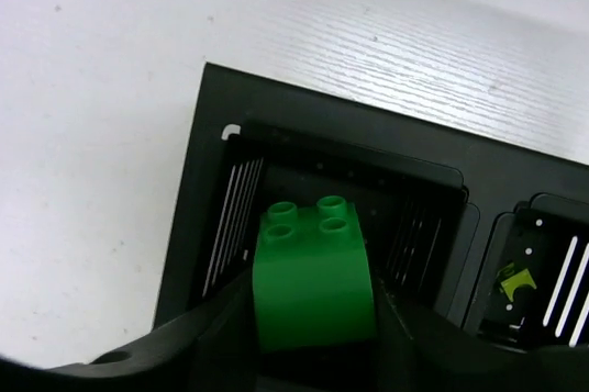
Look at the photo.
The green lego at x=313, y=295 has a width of 31 mm.
